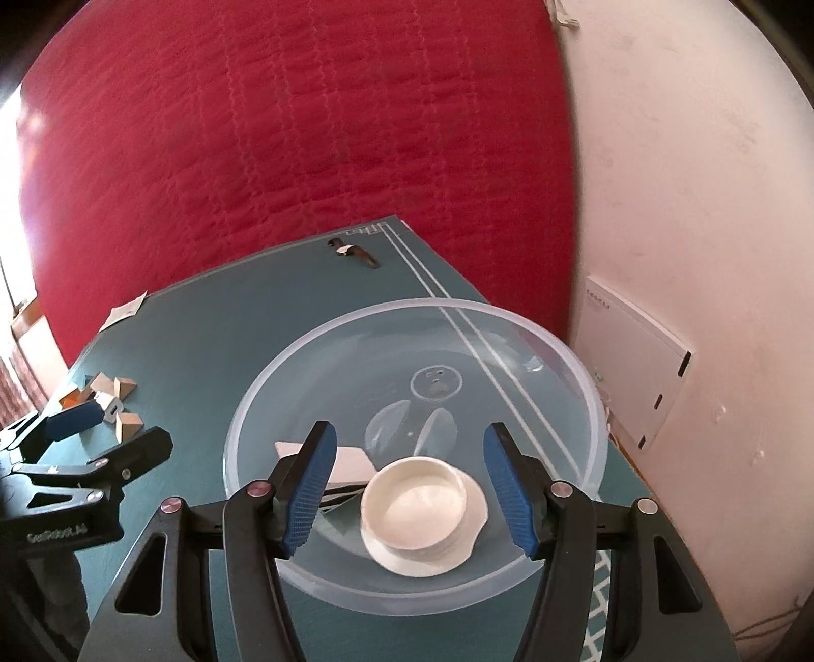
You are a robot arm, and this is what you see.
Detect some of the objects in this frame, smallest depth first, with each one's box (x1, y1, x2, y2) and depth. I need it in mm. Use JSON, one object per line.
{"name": "white saucer", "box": [360, 467, 488, 577], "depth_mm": 125}
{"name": "white cup", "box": [361, 457, 468, 561], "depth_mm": 133}
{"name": "white rectangular block", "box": [275, 442, 376, 490], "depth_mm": 166}
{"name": "clear plastic bowl", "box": [224, 298, 607, 615], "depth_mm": 235}
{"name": "white electrical panel", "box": [574, 277, 691, 450], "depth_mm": 629}

